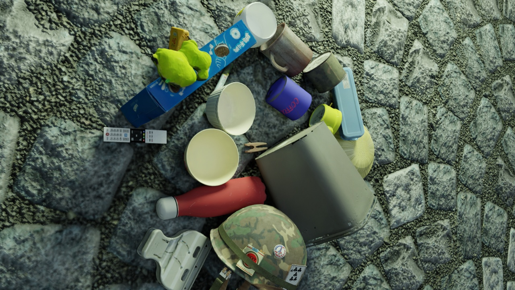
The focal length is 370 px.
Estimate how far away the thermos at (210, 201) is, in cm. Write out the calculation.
Edge pixels: (156, 212), (265, 188)
Actual size across the view ≈ 23.7 cm
Apparent size = √((265 − 156)² + (212 − 188)²) = 112 px
Depth = focal length × actual size / apparent size = 370 × 23.7 / 112 = 78.3 cm
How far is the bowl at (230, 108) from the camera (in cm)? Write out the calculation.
Edge pixels: (234, 82), (234, 135)
Actual size across the view ≈ 11.9 cm
Apparent size = 135 − 82 = 53 px
Depth = focal length × actual size / apparent size = 370 × 11.9 / 53 = 83.1 cm
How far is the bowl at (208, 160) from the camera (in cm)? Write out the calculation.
Edge pixels: (211, 128), (211, 186)
Actual size across the view ≈ 12.4 cm
Apparent size = 186 − 128 = 58 px
Depth = focal length × actual size / apparent size = 370 × 12.4 / 58 = 79.1 cm
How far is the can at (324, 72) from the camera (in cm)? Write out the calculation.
Edge pixels: (310, 81), (337, 59)
Actual size across the view ≈ 9.4 cm
Apparent size = √((337 − 310)² + (81 − 59)²) = 35 px
Depth = focal length × actual size / apparent size = 370 × 9.4 / 35 = 99.4 cm
